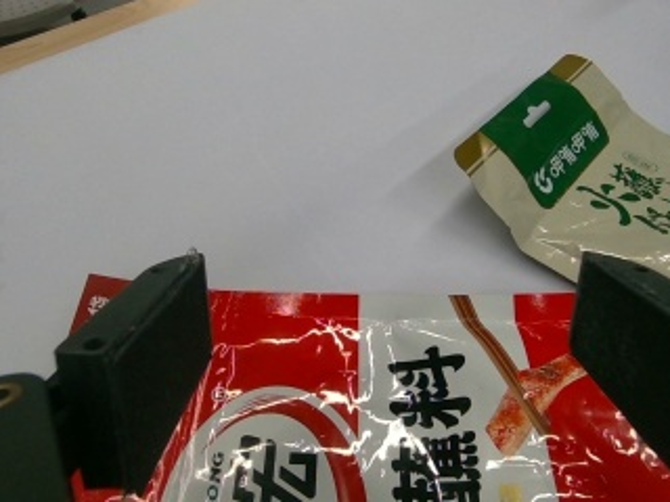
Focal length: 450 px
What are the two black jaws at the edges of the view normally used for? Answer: Gripping and picking up objects
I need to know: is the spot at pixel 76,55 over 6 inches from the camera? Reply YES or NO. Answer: YES.
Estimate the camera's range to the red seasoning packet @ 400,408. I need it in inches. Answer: 6.0 inches.
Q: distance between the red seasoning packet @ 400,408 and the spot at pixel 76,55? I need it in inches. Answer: Just about 12.8 inches.
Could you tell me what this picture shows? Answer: Two black gripper jaws are positioned by a shiny red and white packet with Chinese writing, with a cream and green packet farther back on a white surface.
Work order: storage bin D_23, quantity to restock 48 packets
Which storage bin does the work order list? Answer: D_23
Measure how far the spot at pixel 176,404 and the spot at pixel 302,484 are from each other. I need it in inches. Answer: Close to 3.0 inches.
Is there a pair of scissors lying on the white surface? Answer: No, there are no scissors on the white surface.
